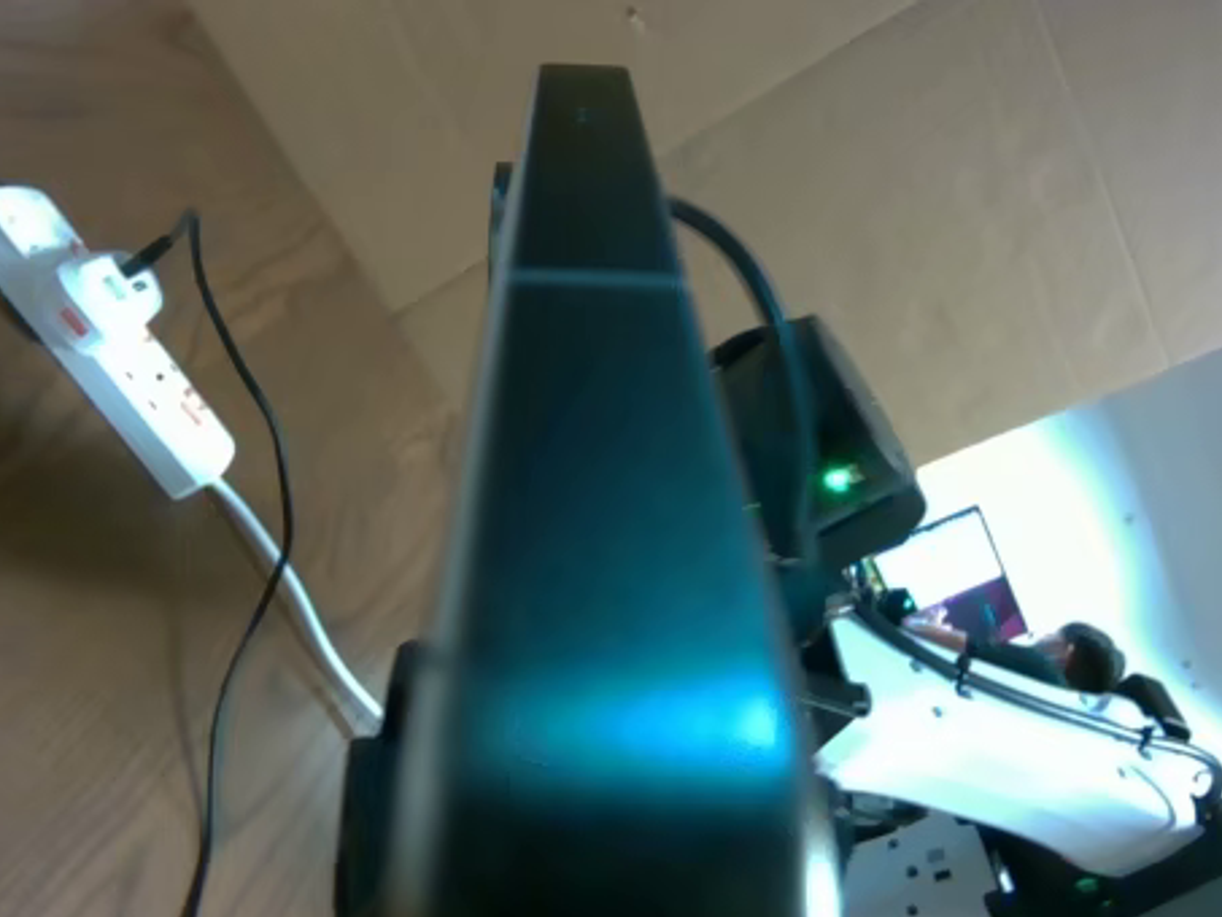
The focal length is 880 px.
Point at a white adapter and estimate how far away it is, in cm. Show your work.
Pixel: (90, 306)
Edges: (62, 366), (157, 287)
Size in pixels = sqrt((157 - 62)**2 + (366 - 287)**2) = 124 px
Actual size ~ 7.3 cm
Depth = focal length * actual size / size in pixels = 880 * 7.3 / 124 = 51.8 cm
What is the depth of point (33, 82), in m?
0.600
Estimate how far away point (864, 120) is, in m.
0.783
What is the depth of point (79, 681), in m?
0.445
